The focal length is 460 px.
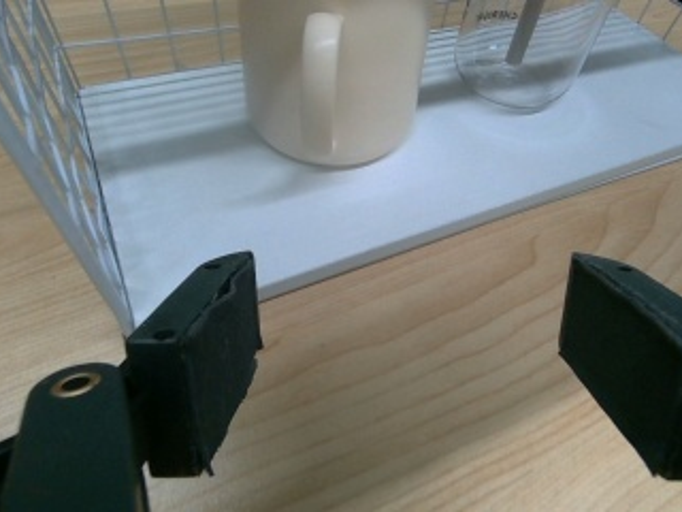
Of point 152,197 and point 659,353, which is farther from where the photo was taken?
point 152,197

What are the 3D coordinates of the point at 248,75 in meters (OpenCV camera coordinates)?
(-0.040, -0.079, 0.204)

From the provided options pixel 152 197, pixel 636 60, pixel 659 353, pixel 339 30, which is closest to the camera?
pixel 659 353

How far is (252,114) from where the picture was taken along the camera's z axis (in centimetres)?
22.0

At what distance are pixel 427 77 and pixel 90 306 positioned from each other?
0.712 ft

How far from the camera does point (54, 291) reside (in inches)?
7.57

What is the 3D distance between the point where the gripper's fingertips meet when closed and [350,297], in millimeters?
89

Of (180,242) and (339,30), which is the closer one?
(339,30)

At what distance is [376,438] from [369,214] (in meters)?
0.094

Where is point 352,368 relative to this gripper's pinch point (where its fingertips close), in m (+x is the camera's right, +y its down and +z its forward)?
(-0.011, 0.036, 0.069)

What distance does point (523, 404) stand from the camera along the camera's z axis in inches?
6.95

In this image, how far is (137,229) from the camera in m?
0.195

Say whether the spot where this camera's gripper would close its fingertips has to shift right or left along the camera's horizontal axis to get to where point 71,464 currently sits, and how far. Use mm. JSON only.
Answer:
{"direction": "left", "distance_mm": 45}

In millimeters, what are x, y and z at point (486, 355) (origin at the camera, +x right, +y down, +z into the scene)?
(60, 41, 188)

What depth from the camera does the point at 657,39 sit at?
0.334 meters

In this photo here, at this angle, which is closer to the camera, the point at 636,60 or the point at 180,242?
the point at 180,242

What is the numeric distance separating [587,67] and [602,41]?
4.5 cm

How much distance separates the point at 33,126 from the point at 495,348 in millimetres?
173

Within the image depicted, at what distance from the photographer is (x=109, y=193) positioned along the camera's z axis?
206 mm

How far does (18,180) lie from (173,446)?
0.210 meters

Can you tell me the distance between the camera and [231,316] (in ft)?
0.281

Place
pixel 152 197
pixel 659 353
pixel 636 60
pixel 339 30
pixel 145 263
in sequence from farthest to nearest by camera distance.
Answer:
pixel 636 60
pixel 152 197
pixel 145 263
pixel 339 30
pixel 659 353

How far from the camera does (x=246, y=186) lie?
0.701ft

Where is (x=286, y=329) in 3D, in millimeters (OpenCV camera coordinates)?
(-22, 30, 189)

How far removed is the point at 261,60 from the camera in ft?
0.622

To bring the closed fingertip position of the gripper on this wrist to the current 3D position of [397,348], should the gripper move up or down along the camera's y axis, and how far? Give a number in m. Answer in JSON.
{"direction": "down", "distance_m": 0.030}

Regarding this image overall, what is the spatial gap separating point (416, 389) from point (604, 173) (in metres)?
0.160
